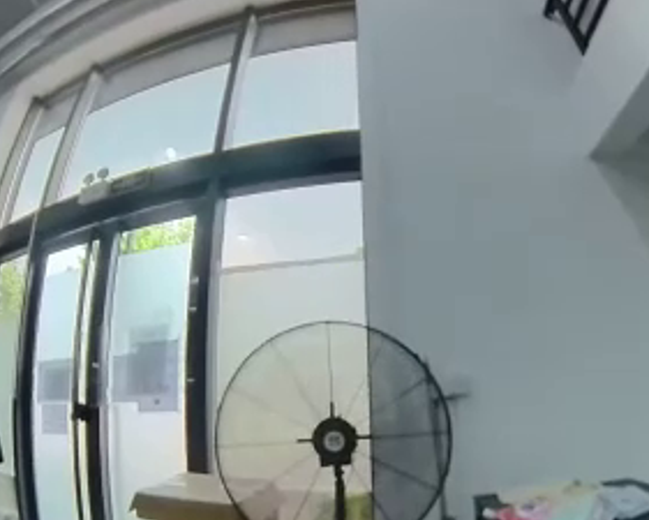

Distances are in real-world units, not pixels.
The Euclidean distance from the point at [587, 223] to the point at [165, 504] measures 2.26 meters.
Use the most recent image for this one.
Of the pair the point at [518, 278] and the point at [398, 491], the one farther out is the point at [518, 278].
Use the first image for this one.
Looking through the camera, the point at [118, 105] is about 3.03 meters away.
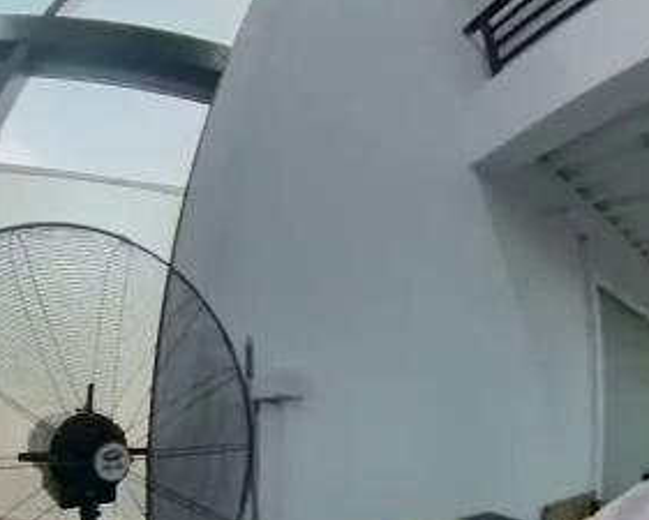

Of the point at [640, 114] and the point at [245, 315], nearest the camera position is the point at [245, 315].
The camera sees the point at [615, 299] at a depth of 2.24 meters.
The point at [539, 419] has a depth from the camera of 1.41 meters.
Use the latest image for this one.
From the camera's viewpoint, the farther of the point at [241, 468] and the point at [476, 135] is the point at [476, 135].
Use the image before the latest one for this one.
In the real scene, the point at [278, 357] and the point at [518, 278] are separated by 1.07 meters, point to point.
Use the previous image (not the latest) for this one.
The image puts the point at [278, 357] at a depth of 1.13 meters.
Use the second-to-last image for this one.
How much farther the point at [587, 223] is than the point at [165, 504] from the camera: 0.36 meters.
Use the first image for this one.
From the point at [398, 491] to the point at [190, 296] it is 1.55 meters.
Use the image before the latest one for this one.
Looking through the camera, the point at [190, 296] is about 2.01 meters away.
